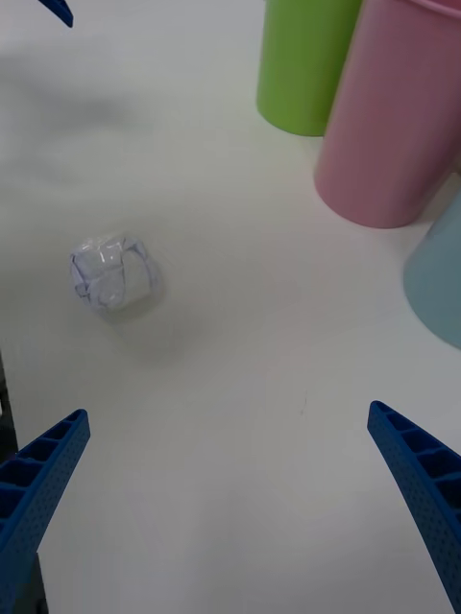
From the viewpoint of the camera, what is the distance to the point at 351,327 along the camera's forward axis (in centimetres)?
38.8

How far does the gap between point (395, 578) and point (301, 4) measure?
0.549 metres

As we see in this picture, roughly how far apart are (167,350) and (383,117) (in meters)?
0.301

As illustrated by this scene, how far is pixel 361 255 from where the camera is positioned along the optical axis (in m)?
0.434

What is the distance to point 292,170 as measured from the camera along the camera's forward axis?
1.627 ft

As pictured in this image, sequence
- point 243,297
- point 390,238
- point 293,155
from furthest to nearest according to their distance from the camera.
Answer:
point 293,155
point 390,238
point 243,297

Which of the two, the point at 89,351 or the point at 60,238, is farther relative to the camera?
the point at 60,238

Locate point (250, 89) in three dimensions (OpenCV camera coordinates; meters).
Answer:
(0.036, -0.340, 0.577)

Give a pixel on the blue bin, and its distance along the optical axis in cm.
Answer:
(437, 279), 36.2 cm

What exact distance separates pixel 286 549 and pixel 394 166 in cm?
36.7

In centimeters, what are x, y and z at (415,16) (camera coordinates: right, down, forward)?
(14.2, -22.1, 28.2)

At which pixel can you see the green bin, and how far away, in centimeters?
(307, 67), 45.1 centimeters

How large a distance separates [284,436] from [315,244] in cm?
22.1

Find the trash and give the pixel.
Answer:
[112, 273]

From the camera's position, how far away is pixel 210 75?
1.934 ft

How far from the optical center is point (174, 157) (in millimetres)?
494

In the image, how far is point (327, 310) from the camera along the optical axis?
396mm

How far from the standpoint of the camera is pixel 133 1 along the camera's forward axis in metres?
0.691

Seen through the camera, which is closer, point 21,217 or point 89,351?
point 89,351

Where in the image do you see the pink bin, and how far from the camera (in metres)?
[394, 116], 0.344 metres

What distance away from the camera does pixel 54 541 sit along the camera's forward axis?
285 millimetres
